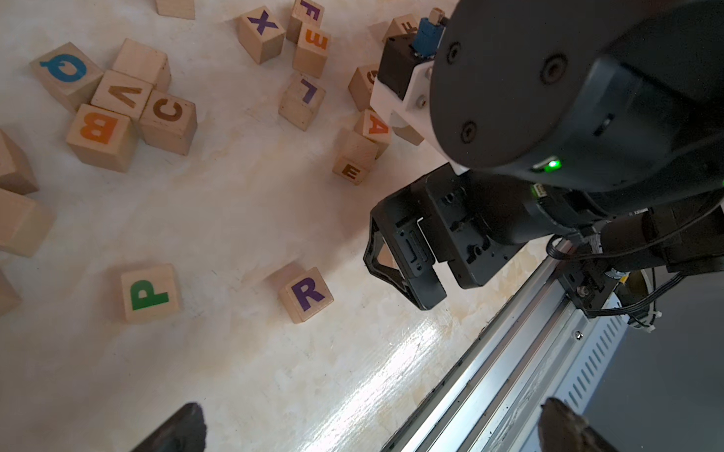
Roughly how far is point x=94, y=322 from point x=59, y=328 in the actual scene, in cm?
approximately 1.8 centimeters
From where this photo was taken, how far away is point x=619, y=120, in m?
approximately 0.082 meters
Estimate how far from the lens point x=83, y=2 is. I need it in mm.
approximately 276 millimeters
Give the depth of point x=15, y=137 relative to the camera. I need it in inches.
approximately 9.2 inches
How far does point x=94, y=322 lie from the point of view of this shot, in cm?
approximately 22.1 centimeters
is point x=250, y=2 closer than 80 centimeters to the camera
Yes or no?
yes
